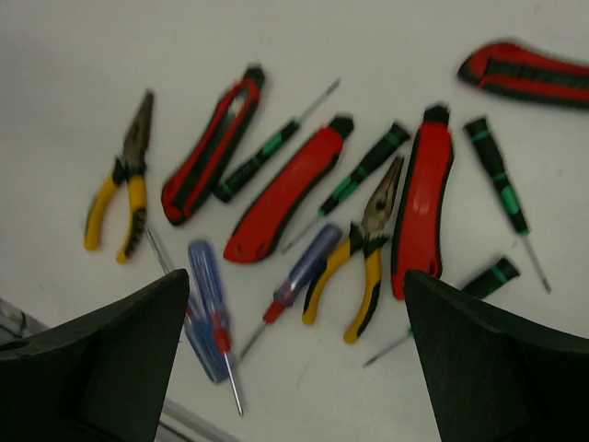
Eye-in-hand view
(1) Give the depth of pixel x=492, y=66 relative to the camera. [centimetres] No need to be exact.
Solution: ~27 cm
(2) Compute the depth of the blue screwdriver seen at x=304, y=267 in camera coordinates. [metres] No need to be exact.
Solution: ~0.30 m
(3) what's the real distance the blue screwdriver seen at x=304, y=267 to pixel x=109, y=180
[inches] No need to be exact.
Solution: ~8 in
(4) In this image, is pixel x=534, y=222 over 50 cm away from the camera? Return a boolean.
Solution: false
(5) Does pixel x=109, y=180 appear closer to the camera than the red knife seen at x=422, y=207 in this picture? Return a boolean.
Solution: false
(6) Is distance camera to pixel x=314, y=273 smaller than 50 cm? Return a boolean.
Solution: true
